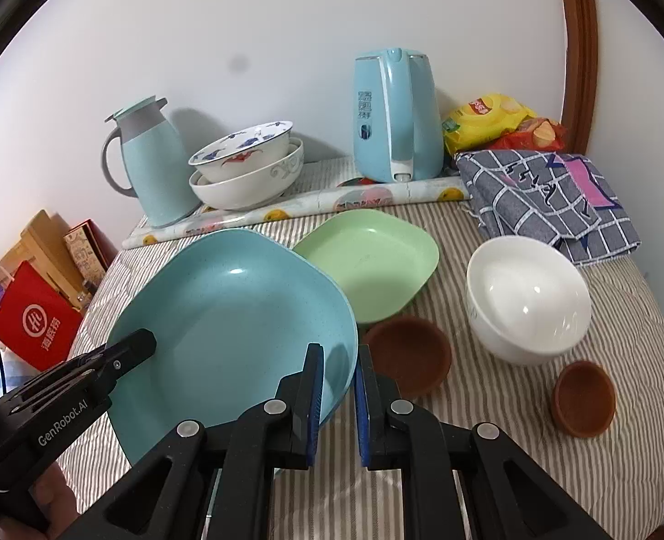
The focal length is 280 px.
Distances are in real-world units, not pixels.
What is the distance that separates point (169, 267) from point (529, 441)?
0.294 m

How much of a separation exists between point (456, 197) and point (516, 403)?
27.6 centimetres

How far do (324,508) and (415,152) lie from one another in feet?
1.370

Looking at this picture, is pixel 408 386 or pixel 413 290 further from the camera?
pixel 413 290

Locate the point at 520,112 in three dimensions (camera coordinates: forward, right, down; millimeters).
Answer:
(328, 304, -262)

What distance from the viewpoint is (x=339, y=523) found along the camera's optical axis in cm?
14.2

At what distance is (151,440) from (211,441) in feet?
0.302

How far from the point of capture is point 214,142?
45.2 cm

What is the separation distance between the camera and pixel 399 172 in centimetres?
37.4

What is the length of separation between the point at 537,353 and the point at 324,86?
0.501 metres

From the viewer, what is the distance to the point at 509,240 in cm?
22.5

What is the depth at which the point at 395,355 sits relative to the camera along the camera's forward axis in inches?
8.84

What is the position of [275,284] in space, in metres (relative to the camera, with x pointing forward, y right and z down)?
(0.155, -0.032, 0.008)

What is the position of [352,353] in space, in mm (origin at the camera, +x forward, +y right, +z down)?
(109, 8, 33)

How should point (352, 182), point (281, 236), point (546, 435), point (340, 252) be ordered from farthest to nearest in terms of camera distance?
point (352, 182) > point (281, 236) > point (340, 252) > point (546, 435)

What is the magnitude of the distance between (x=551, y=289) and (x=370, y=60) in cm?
35.0

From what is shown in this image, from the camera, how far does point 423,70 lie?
299 mm

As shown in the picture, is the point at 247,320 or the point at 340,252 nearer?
the point at 247,320

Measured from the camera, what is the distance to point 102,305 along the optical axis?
14.00 inches

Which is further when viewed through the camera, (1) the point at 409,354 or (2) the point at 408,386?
(1) the point at 409,354

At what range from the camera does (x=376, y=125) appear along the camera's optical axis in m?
0.349

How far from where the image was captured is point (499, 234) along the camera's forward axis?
29.0 cm

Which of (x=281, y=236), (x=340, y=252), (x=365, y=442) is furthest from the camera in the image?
(x=281, y=236)
